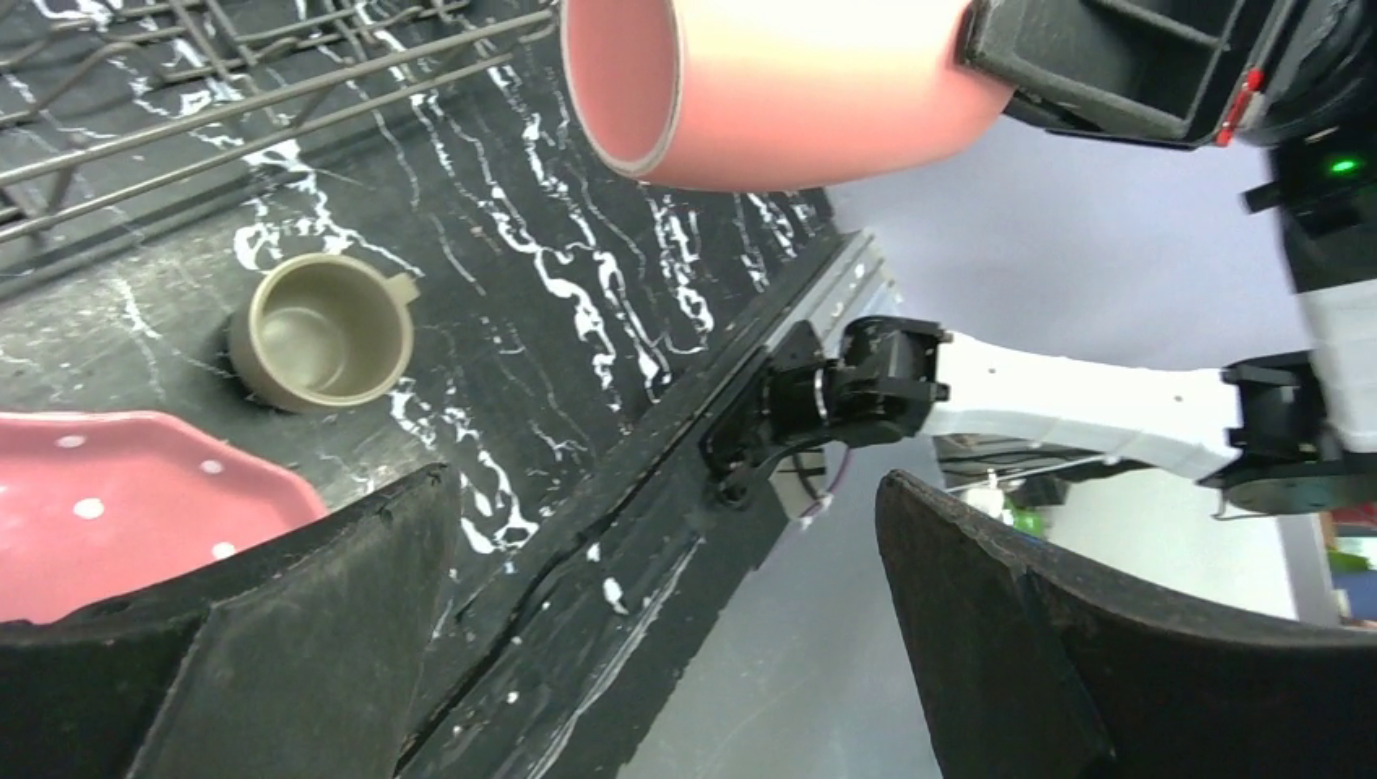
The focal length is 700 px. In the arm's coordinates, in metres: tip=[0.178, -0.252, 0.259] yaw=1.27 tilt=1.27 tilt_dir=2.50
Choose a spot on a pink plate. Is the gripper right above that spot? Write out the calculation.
Pink plate: at (114, 505)
Spot straight below the gripper: (265, 526)
Error right in the image ≈ -0.062 m
Error up in the image ≈ 0.002 m
Image right, in the arm's axes = (cos(yaw), sin(yaw)) = (cos(1.27), sin(1.27)) = (0.296, 0.955)
Image up, in the arm's axes = (-sin(yaw), cos(yaw)) = (-0.955, 0.296)
Move = error right × image right + error up × image up = -0.062 × (0.296, 0.955) + 0.002 × (-0.955, 0.296) = (-0.020, -0.059) m
New position = tip + move = (0.178, -0.252) + (-0.020, -0.059) = (0.158, -0.311) m
Distance to move = √((-0.020)² + (-0.059)²) = 0.062 m
Lined up (within 0.02 m)? 0.062 ≥ 0.02, so no
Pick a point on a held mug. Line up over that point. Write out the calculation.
Held mug: at (781, 90)
Spot straight below the gripper: (265, 526)
Error right in the image ≈ 0.006 m
Error up in the image ≈ 0.083 m
Image right, in the arm's axes = (cos(yaw), sin(yaw)) = (cos(1.27), sin(1.27)) = (0.296, 0.955)
Image up, in the arm's axes = (-sin(yaw), cos(yaw)) = (-0.955, 0.296)
Move = error right × image right + error up × image up = 0.006 × (0.296, 0.955) + 0.083 × (-0.955, 0.296) = (-0.077, 0.030) m
New position = tip + move = (0.178, -0.252) + (-0.077, 0.030) = (0.101, -0.222) m
Distance to move = √((-0.077)² + 0.030²) = 0.083 m
Lined up before the move (within 0.02 m)? 0.083 ≥ 0.02, so no
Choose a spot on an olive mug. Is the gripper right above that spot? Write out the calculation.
Olive mug: at (320, 333)
Spot straight below the gripper: (265, 526)
Error right in the image ≈ 0.009 m
Error up in the image ≈ 0.091 m
Image right, in the arm's axes = (cos(yaw), sin(yaw)) = (cos(1.27), sin(1.27)) = (0.296, 0.955)
Image up, in the arm's axes = (-sin(yaw), cos(yaw)) = (-0.955, 0.296)
Move = error right × image right + error up × image up = 0.009 × (0.296, 0.955) + 0.091 × (-0.955, 0.296) = (-0.084, 0.036) m
New position = tip + move = (0.178, -0.252) + (-0.084, 0.036) = (0.094, -0.216) m
Distance to move = √((-0.084)² + 0.036²) = 0.091 m
Lined up (within 0.02 m)? 0.091 ≥ 0.02, so no
